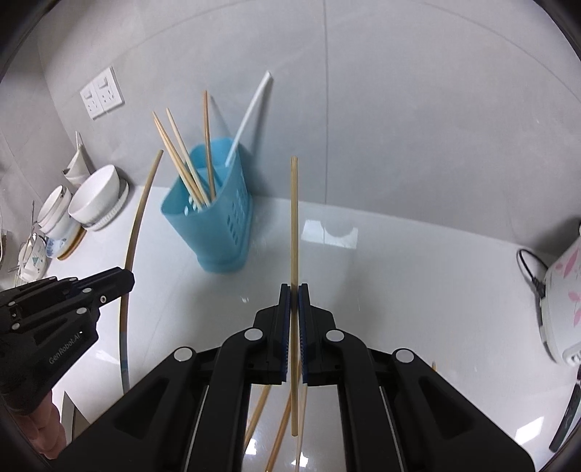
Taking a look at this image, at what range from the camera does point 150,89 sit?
0.817ft

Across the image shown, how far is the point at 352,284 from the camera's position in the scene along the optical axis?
28.6 centimetres

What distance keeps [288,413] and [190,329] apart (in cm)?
16.4

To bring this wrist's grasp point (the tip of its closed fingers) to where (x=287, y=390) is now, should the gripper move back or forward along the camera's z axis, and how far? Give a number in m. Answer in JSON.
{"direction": "forward", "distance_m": 0.082}

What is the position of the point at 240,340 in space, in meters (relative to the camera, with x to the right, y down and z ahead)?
(-0.018, 0.037, 0.075)

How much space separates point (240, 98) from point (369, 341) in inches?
13.49

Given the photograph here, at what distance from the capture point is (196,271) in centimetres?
32.1

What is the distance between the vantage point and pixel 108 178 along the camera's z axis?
39.0 cm

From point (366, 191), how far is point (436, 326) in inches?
8.49

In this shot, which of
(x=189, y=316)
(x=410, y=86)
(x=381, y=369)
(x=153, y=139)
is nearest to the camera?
(x=381, y=369)

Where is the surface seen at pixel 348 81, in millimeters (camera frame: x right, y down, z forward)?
(61, -172, 195)

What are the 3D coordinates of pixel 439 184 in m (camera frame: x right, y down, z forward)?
(0.205, -0.077, 0.259)

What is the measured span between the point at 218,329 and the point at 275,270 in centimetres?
11.2

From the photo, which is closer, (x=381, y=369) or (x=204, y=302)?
(x=381, y=369)

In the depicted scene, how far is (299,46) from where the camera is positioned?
17.4 centimetres

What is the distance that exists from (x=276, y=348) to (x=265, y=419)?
0.640ft

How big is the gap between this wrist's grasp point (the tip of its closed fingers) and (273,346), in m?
0.053

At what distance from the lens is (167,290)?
30.2 cm

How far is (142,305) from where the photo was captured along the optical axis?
0.287 metres

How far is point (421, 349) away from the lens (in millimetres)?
221

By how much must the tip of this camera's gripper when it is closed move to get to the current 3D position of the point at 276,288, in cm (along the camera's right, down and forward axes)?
(-2.1, 2.7, 16.4)

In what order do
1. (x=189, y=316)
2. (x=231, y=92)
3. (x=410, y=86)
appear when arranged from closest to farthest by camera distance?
1. (x=410, y=86)
2. (x=231, y=92)
3. (x=189, y=316)

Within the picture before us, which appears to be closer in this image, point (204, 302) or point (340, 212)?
point (204, 302)

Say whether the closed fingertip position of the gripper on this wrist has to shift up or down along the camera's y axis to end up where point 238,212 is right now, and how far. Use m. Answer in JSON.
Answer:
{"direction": "up", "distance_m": 0.075}

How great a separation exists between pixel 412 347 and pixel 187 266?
339mm

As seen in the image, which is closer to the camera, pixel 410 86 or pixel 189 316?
pixel 410 86

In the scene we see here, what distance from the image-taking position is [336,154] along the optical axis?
28.0cm
